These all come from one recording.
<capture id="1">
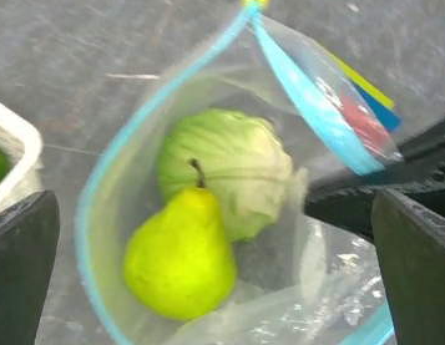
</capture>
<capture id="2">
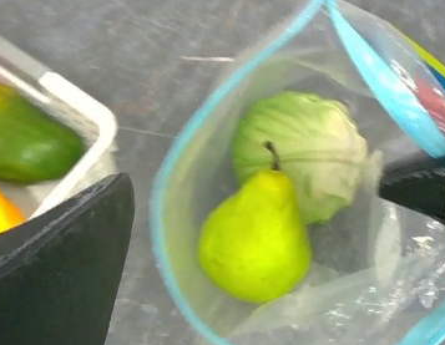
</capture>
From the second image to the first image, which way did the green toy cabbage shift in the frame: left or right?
Left

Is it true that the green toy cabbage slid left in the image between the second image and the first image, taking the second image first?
Yes

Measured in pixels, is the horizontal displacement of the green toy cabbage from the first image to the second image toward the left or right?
Right

